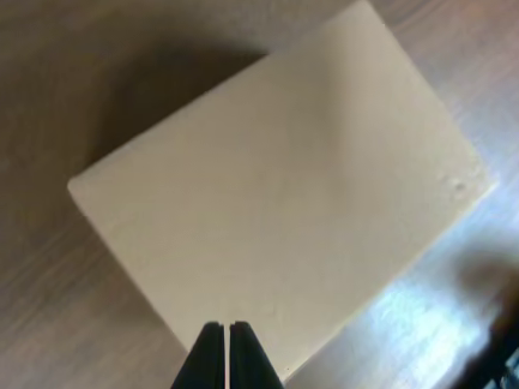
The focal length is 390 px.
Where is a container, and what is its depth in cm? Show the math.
Location: (279, 214)
Edges: (212, 89), (368, 303)
Apparent size = √((368 − 212)² + (303 − 89)²) = 265 px
Physical size ≈ 15.0 cm
Depth = focal length × physical size ÷ apparent size = 390 × 15.0 ÷ 265 = 22.1 cm
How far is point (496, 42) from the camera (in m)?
0.394
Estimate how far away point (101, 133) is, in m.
0.278
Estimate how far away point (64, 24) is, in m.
0.269
